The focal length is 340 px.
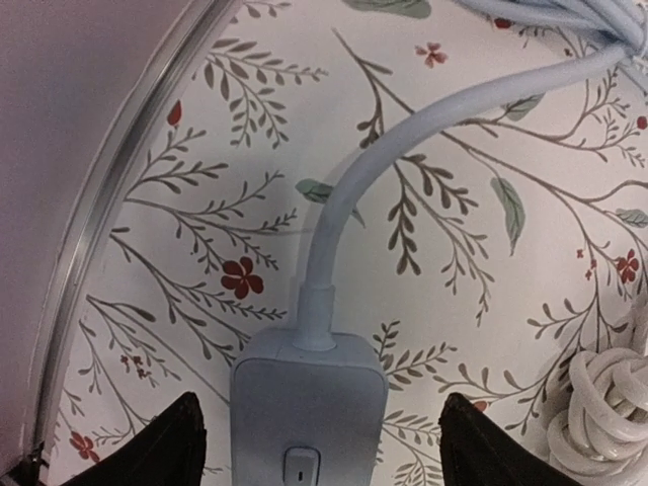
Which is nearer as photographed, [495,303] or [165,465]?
[165,465]

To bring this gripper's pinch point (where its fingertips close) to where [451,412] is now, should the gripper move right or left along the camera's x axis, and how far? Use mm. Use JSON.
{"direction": "right", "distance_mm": 37}

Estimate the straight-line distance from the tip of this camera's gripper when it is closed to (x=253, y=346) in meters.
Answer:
0.03

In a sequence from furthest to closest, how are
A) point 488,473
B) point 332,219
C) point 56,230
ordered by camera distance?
point 56,230, point 332,219, point 488,473

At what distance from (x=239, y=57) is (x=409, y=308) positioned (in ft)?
0.34

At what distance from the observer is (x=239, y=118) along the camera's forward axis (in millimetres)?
109

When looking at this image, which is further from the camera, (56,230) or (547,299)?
(56,230)

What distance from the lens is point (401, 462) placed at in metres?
0.12

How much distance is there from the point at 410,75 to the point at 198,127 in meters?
0.07

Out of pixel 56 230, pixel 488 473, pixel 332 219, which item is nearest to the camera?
pixel 488 473

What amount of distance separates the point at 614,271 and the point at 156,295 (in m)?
0.18

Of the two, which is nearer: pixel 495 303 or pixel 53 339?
pixel 495 303

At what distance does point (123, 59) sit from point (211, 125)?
0.254 ft

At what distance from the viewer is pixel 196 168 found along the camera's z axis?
0.11m

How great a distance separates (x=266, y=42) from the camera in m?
0.11

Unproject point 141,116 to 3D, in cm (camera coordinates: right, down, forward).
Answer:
(-9.1, -6.1, 15.1)

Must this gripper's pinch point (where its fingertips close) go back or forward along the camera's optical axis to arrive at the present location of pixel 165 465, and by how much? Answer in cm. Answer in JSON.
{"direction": "back", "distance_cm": 2.7}

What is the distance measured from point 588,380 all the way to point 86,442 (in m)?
0.21

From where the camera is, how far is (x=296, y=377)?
0.09m

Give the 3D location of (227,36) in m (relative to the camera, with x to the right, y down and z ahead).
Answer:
(-0.034, -0.072, 0.107)

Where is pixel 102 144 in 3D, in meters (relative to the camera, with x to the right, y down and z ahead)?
(-0.115, -0.049, 0.152)

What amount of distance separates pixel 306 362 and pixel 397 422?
0.188ft

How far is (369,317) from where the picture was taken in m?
0.11

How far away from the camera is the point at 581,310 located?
0.11 m

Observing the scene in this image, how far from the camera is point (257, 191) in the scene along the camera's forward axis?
11.0cm

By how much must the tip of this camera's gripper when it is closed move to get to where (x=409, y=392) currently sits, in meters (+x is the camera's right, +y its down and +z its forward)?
(0.032, 0.004, 0.022)

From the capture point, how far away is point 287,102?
0.355 ft
